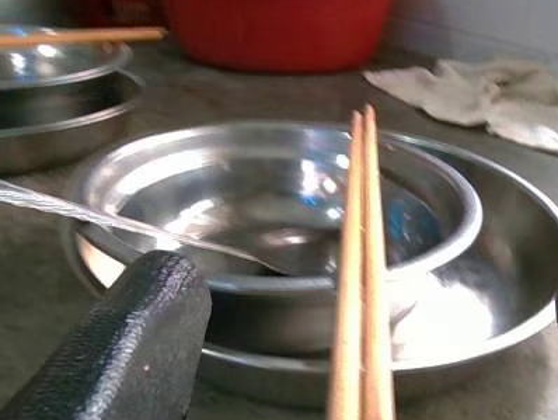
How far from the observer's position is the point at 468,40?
2.044 ft

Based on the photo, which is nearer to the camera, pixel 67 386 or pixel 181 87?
pixel 67 386

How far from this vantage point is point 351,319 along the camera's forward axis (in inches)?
4.91

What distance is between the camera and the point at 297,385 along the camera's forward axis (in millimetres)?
154

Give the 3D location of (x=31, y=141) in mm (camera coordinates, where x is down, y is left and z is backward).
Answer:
(-35, 126, -306)

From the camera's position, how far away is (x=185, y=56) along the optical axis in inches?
24.44

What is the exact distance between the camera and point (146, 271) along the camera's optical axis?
8.9 cm

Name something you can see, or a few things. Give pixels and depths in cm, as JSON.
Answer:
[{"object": "chopsticks", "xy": [359, 304], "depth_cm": 13.2}, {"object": "spoon", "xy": [56, 207], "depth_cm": 17.3}]

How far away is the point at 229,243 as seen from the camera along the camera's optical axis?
247mm

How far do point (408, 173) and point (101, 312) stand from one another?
18.6 cm

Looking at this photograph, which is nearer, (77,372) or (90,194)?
(77,372)

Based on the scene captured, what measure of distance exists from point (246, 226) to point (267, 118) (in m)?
0.20

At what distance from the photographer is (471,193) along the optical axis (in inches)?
8.19

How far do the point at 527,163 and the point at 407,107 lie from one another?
13.4 cm

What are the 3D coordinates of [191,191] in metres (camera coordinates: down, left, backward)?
(-0.008, 0.037, -0.249)

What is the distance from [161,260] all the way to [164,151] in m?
0.17

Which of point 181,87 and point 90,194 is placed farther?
point 181,87

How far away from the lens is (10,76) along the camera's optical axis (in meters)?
0.39
